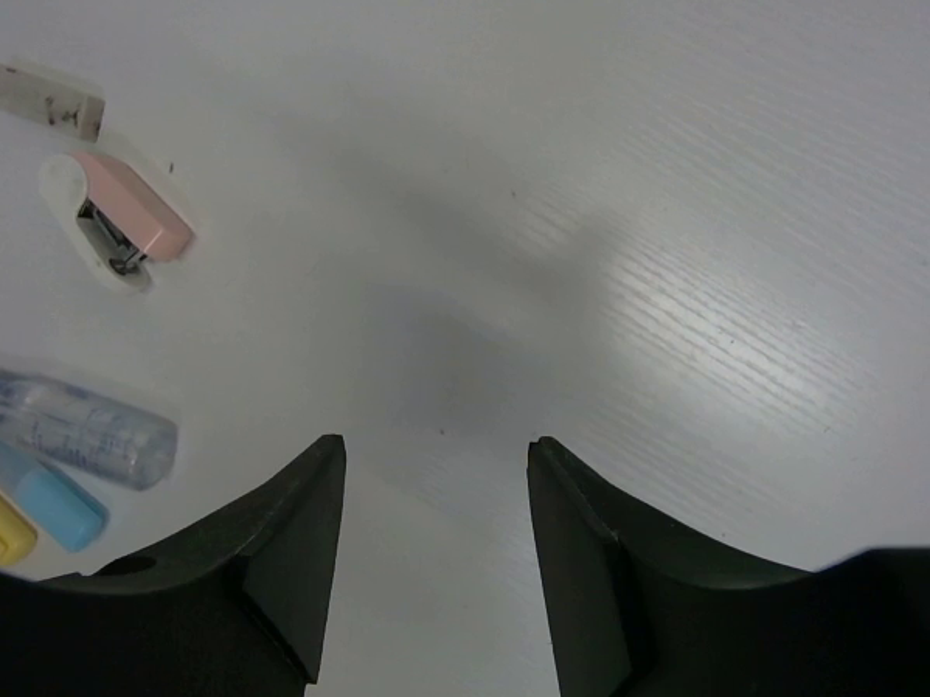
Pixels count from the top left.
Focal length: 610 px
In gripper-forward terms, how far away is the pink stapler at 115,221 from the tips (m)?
roughly 0.141 m
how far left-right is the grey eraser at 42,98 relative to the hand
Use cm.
18.6 cm left
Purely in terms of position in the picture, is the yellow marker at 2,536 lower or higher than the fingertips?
lower
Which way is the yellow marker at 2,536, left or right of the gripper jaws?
left
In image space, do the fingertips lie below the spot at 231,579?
no
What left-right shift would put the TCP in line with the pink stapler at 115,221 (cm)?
14.1 cm left
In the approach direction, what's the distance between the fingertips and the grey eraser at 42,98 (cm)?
roughly 20.1 cm
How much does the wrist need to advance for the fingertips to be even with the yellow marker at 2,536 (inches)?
roughly 2.5 in
